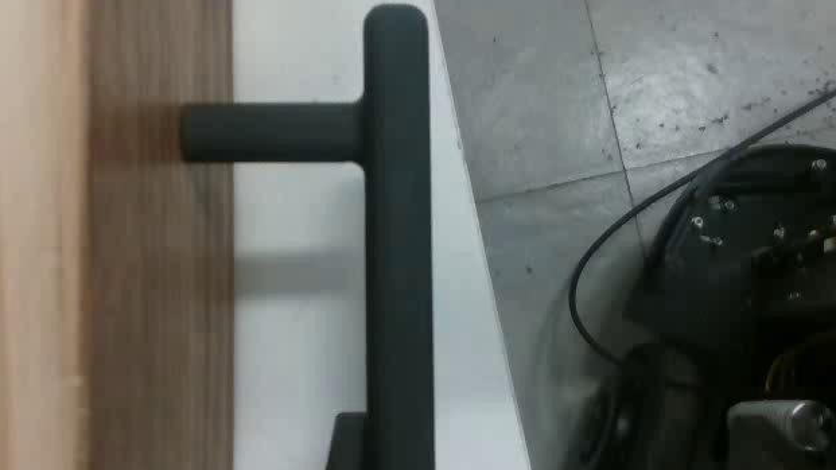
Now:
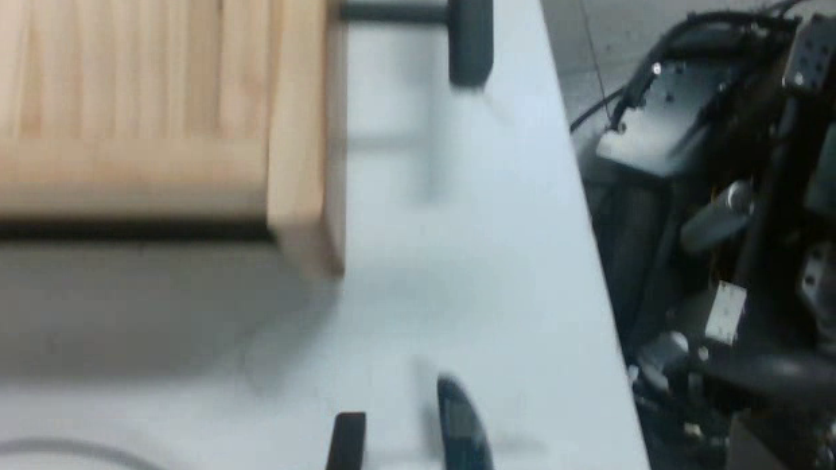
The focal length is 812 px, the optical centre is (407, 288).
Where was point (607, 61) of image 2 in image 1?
[639, 160]
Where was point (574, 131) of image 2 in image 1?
[598, 246]
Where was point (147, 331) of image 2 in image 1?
out of view
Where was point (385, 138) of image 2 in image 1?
out of view
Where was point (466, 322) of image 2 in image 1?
out of view
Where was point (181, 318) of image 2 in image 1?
out of view
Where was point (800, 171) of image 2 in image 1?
out of view
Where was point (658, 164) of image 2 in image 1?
[701, 330]
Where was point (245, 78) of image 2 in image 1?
out of view
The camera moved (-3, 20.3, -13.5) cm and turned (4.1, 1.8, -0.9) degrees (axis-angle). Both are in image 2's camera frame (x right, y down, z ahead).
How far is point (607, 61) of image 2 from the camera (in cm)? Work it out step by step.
Match in image 1: (639, 160)
Lens distortion: small
Without the rotation = (639, 160) rotated by (-4.1, -1.8, 0.9) degrees = (611, 223)
Shift in y = 223 - 61 = 162 px
Pixels from centre = 223 - 288 = -65 px
Depth = (focal length * move down - pixels from centre * move ahead) / shift = (812 * 20.3 - (-65) * (-13.5)) / 162 = (16483.6 - 877.5) / 162 = 15606.1 / 162 = 96.3 cm
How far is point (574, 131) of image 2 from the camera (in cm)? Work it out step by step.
Match in image 1: (598, 246)
Lens distortion: small
Without the rotation = (598, 246) rotated by (-4.1, -1.8, 0.9) degrees = (571, 307)
Shift in y = 307 - 131 = 176 px
Pixels from centre = 307 - 288 = 19 px
Depth = (focal length * move down - pixels from centre * move ahead) / shift = (812 * 20.3 - 19 * (-13.5)) / 176 = (16483.6 - (-256.5)) / 176 = 16740.1 / 176 = 95.1 cm
